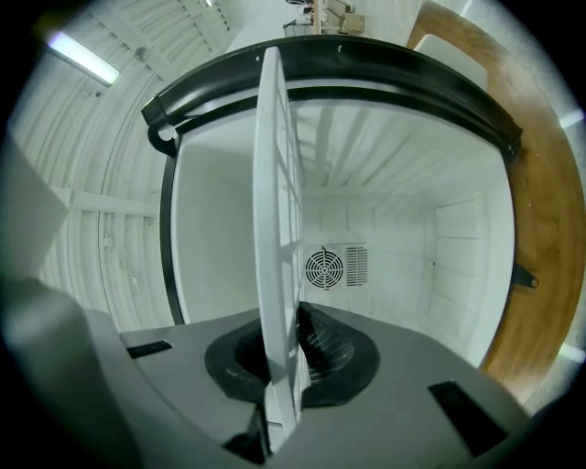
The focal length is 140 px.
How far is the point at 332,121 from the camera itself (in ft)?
0.337

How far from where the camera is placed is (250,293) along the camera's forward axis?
218 millimetres

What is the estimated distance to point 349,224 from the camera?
0.932 ft

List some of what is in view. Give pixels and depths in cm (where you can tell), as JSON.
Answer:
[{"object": "fan grille", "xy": [327, 267], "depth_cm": 28.7}, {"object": "shelf", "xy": [275, 239]}]

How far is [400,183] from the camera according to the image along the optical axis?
0.212m

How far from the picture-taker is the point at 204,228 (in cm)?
14.2

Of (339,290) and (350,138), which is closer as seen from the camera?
(350,138)

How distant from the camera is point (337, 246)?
0.287 meters

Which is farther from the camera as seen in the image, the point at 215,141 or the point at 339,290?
the point at 339,290

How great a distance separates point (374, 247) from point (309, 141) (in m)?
0.250

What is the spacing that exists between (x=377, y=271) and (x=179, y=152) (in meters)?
0.391

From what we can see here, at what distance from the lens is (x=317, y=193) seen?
0.944 feet

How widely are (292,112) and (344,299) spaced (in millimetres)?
336

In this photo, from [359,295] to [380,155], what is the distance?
0.913 feet

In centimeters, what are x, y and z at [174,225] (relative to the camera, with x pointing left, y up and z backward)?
(11.6, 0.8, -10.8)

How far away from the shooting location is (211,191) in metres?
0.150

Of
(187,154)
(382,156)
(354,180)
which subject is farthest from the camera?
(354,180)

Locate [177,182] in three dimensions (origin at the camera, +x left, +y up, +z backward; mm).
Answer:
(117, 51, -108)
